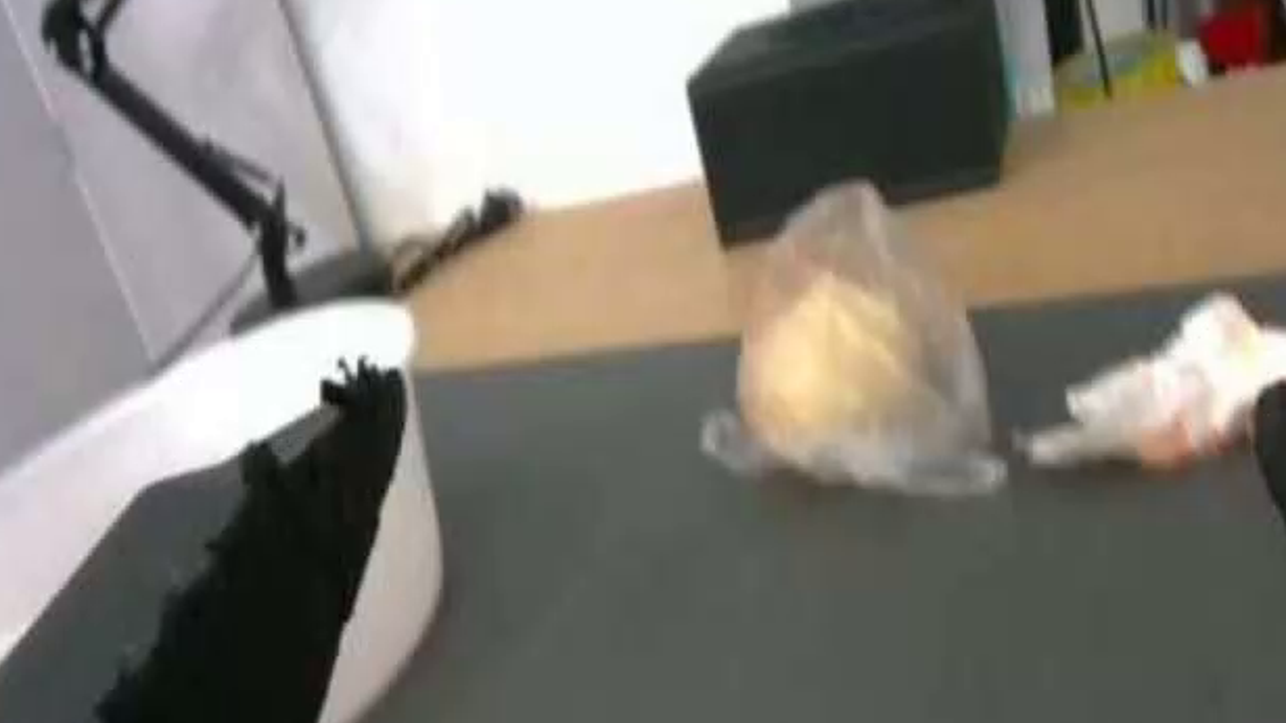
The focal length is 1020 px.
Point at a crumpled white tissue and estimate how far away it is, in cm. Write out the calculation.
Pixel: (1201, 383)
Opposite edges: (1170, 337), (1202, 459)
Size in pixels = √((1202 - 1170)² + (459 - 337)²) = 126 px
Real size ≈ 4.6 cm
Distance = focal length × real size / size in pixels = 1020 × 4.6 / 126 = 37.2 cm
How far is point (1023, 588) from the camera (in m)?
0.360
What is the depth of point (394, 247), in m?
1.067
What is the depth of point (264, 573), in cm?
9.0
